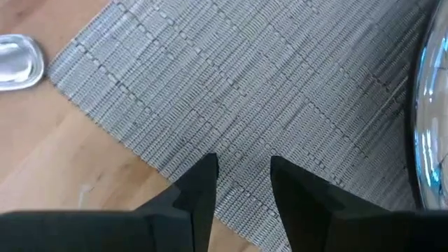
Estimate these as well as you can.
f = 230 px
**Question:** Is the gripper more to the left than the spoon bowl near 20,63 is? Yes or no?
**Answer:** no

